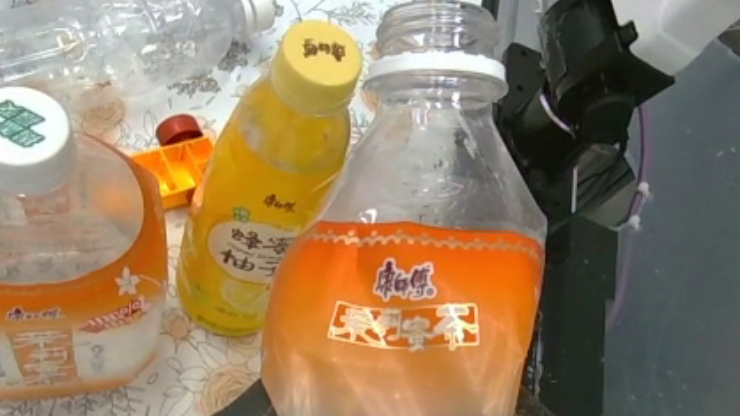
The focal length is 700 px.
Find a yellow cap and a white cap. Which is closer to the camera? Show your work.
Yellow cap: at (317, 66), depth ≈ 23.9 cm
White cap: at (18, 130), depth ≈ 21.0 cm
Comparison: 21.0 < 23.9
Closer: white cap
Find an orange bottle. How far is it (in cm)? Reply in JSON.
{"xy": [30, 225], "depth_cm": 23.4}
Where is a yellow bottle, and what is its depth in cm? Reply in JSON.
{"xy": [278, 156], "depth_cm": 26.9}
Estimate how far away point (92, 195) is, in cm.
24.8
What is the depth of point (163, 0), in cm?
42.4
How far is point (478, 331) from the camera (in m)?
0.106
